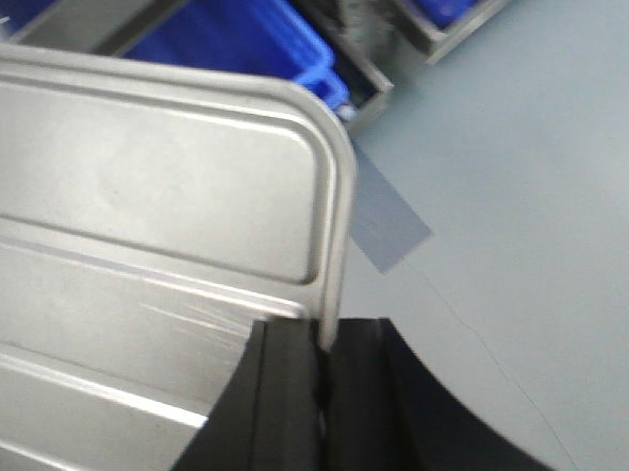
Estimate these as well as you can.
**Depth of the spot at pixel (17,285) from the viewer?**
5.7 in

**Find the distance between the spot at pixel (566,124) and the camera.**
42.1 in

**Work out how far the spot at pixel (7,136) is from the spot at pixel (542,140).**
43.2 in

